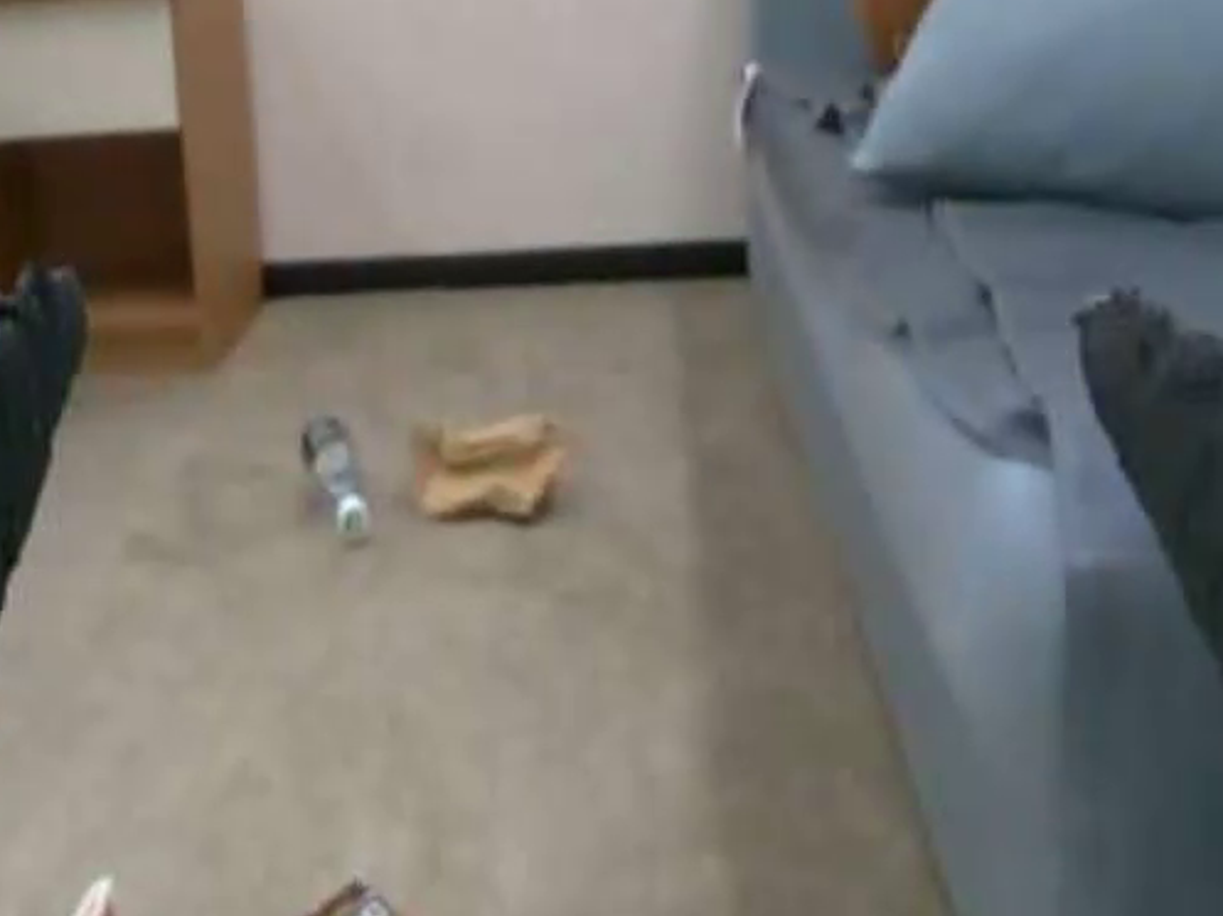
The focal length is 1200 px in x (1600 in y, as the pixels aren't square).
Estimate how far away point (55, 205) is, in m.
2.018
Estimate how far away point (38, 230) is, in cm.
201.8
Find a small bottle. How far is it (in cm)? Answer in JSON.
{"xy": [330, 459], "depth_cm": 132.7}
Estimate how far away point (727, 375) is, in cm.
161.6
